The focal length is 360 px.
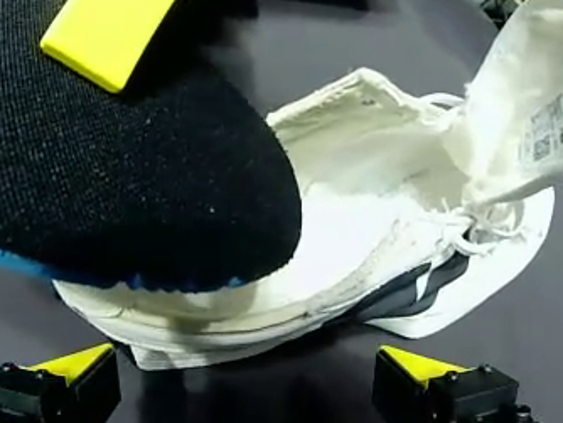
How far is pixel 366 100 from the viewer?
0.117 meters

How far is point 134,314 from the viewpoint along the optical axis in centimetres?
9.6

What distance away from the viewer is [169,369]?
17.2cm

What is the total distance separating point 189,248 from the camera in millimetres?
66

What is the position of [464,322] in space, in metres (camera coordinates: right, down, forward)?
(0.120, 0.071, 0.203)

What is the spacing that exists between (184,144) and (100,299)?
5.3cm

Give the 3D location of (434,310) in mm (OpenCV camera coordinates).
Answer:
(79, 50, 166)

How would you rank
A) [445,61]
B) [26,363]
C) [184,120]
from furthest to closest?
[445,61] > [26,363] > [184,120]

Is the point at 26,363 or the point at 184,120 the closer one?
the point at 184,120

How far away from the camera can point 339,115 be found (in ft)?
0.411

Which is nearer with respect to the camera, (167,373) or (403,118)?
(403,118)

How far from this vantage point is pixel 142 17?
2.61 inches

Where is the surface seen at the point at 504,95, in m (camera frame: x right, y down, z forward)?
(0.089, -0.047, 0.117)

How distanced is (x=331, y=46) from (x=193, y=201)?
0.874 feet

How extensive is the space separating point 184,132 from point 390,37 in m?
0.301

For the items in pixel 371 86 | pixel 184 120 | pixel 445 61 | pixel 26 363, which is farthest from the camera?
pixel 445 61

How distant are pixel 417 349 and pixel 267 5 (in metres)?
0.317

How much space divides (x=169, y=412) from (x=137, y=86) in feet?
0.542

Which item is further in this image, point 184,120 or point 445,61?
point 445,61

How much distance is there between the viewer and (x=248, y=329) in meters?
0.108

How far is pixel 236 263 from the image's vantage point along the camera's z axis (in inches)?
2.95

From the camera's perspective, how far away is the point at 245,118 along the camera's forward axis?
0.107 meters
